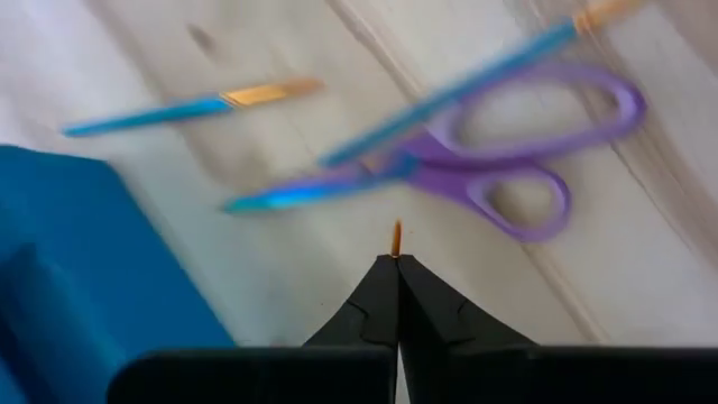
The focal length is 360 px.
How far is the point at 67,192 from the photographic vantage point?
0.198m

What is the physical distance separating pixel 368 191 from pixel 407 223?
2.7cm

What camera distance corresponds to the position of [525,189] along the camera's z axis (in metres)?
0.171

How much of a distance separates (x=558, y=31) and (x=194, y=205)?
21.4 centimetres

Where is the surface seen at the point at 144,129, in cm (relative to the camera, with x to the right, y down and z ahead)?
(-13.6, -4.7, 22.5)

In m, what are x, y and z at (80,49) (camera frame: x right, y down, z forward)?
(-0.181, -0.100, 0.230)

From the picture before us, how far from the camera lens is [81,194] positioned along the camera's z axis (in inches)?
8.05

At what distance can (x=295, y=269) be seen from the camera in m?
0.210

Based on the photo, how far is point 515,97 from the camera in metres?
0.167

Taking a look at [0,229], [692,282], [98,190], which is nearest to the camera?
[692,282]

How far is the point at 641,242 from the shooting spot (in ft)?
0.529

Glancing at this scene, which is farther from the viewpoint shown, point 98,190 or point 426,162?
point 98,190

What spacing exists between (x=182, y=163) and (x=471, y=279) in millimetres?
181

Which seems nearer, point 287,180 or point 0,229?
point 287,180

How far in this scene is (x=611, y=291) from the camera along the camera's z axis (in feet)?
0.549

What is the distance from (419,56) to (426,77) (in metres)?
0.011

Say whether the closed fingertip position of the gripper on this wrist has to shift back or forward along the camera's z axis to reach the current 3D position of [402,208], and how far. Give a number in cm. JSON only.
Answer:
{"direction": "forward", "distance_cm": 7.9}

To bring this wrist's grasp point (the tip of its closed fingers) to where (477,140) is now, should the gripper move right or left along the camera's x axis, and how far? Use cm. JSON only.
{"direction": "right", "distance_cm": 4.5}

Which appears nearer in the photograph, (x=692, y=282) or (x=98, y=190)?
(x=692, y=282)

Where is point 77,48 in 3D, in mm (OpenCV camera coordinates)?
(-182, -101, 230)

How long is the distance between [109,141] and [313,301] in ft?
0.553

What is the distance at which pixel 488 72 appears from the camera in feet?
0.551

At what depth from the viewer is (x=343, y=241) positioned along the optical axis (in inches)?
7.86

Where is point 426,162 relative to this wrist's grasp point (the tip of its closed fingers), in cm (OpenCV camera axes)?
(2.2, -4.0, 6.9)

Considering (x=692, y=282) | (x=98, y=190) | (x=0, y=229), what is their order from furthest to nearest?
(x=0, y=229) → (x=98, y=190) → (x=692, y=282)

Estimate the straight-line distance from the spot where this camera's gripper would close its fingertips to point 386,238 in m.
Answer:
0.083
